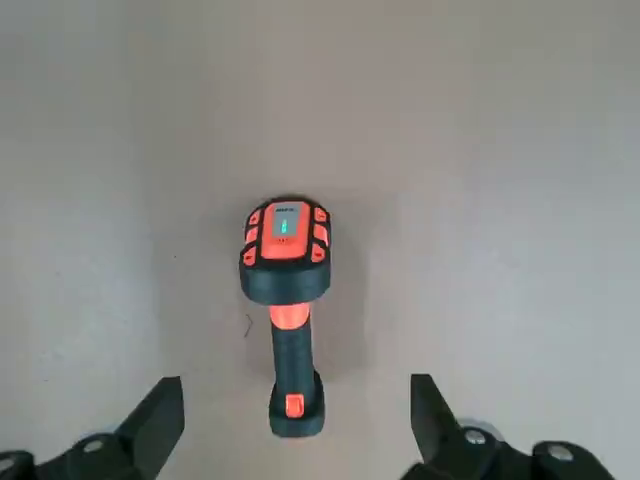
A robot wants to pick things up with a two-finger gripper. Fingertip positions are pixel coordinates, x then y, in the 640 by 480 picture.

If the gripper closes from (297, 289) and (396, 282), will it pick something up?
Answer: No

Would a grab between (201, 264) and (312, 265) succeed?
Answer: No

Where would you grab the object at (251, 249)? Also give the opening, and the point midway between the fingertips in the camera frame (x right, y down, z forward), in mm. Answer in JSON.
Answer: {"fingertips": [[229, 252], [343, 250]], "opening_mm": 90, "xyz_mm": [-28, 8, 306]}

